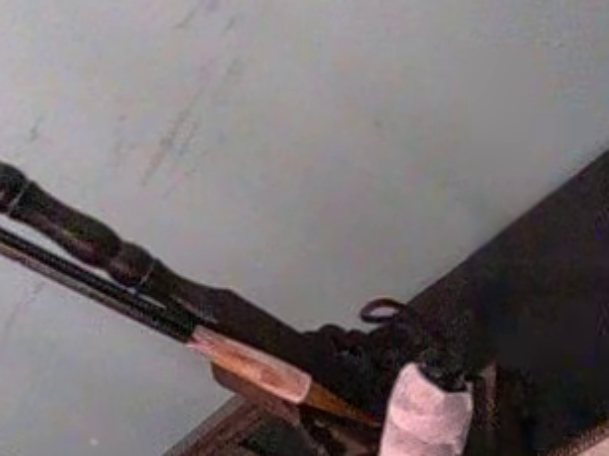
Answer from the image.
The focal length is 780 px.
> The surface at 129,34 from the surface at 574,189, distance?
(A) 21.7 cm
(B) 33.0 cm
(A) 21.7 cm
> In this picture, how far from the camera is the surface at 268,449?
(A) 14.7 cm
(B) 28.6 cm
(B) 28.6 cm
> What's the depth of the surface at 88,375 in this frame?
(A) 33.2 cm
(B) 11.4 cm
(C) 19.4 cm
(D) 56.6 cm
(D) 56.6 cm
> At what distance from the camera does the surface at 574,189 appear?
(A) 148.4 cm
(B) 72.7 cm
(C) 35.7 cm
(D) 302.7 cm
(C) 35.7 cm
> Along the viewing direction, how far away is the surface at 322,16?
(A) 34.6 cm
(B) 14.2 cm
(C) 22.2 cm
(A) 34.6 cm
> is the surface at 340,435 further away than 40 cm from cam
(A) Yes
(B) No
(B) No
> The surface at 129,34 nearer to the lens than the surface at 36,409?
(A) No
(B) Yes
(B) Yes
